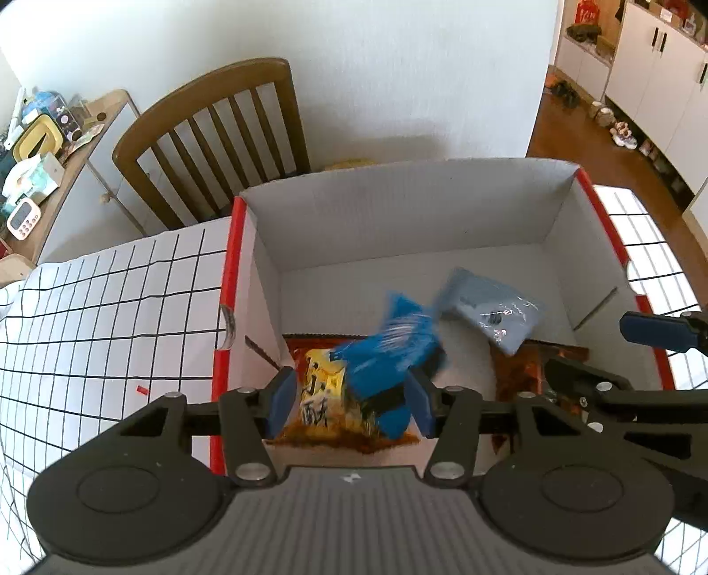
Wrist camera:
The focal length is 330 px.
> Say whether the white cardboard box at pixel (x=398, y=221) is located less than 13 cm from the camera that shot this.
No.
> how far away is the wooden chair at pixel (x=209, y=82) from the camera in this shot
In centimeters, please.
Roughly 57.1 cm.
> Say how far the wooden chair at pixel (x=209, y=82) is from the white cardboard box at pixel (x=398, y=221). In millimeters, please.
Around 616 mm, point to point.
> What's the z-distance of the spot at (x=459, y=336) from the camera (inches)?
Depth: 10.5 in.
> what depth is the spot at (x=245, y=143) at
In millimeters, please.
Looks like 753 mm.
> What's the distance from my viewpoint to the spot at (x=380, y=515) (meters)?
It's about 0.048 m away.
